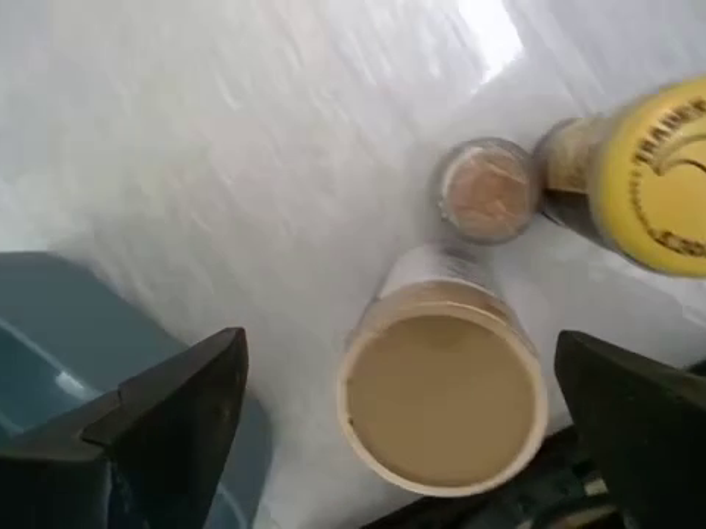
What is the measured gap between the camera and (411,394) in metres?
0.14

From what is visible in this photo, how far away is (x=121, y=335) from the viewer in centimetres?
24.3

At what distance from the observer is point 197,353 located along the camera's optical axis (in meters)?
0.09

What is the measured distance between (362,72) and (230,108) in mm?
68

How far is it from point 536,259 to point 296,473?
0.18 metres

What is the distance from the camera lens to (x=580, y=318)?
9.00 inches

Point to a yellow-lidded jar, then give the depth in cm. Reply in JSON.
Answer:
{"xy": [699, 168], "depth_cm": 11.0}

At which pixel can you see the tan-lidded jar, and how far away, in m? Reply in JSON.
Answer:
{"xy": [441, 394], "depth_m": 0.138}

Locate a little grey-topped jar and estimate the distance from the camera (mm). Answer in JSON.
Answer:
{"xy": [486, 191], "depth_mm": 170}

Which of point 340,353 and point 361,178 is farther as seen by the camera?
point 340,353

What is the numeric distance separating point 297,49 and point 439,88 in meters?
0.07

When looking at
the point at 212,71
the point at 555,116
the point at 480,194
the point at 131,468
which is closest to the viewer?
the point at 131,468

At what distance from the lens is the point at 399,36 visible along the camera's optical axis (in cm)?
21.5

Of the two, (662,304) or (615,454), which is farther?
(662,304)

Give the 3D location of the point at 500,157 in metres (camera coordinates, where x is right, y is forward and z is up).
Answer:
(0.052, 0.167, 0.038)

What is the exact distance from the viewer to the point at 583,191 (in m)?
0.14

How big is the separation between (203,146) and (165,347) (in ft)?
0.36

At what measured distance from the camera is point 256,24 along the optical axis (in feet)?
0.74

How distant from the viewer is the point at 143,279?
266 mm

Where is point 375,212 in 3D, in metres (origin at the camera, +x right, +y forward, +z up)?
(0.011, 0.234, 0.026)
